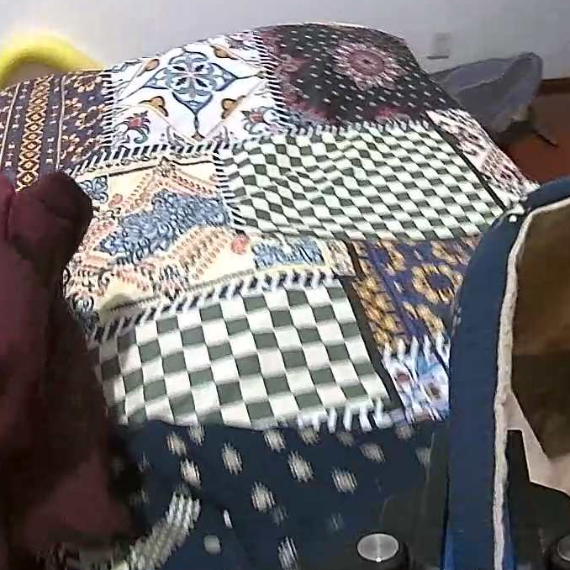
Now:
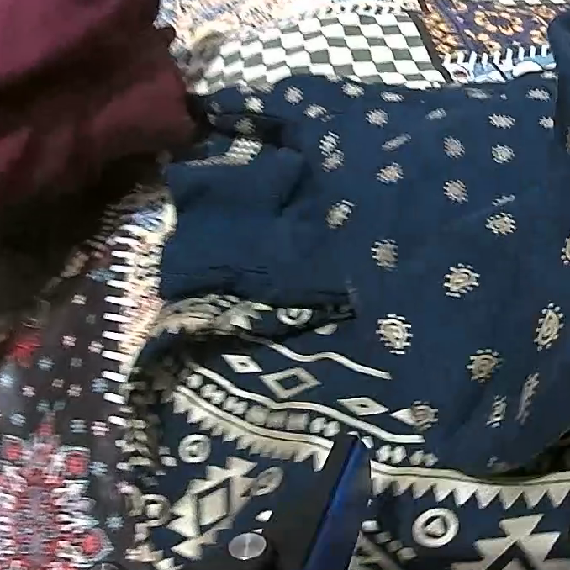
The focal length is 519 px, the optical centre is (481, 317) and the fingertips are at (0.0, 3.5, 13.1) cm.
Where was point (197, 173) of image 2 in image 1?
out of view
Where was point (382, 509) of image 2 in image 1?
out of view
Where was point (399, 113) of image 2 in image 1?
[356, 510]
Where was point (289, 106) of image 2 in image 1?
[230, 480]
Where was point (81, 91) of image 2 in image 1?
out of view
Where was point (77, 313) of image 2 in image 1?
out of view
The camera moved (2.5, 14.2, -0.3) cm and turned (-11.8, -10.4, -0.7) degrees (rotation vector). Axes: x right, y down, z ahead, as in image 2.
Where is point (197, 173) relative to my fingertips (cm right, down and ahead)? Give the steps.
In image 1: out of view, so can't triangulate
Estimated depth ~ 20.5 cm
Right of the camera ~ -13.0 cm
Down from the camera ~ -6.6 cm
From the fingertips = (right, down, depth) - fingertips = (-13.0, -6.6, 20.5) - (0.0, 3.5, 13.1) = (-13.0, -10.1, 7.4) cm
Between the fingers? no
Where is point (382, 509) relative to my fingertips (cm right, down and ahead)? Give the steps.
In image 1: out of view, so can't triangulate
Estimated depth ~ 14.6 cm
Right of the camera ~ -3.0 cm
Down from the camera ~ 5.7 cm
From the fingertips = (right, down, depth) - fingertips = (-3.0, 5.7, 14.6) - (0.0, 3.5, 13.1) = (-3.0, 2.2, 1.5) cm
Between the fingers? no
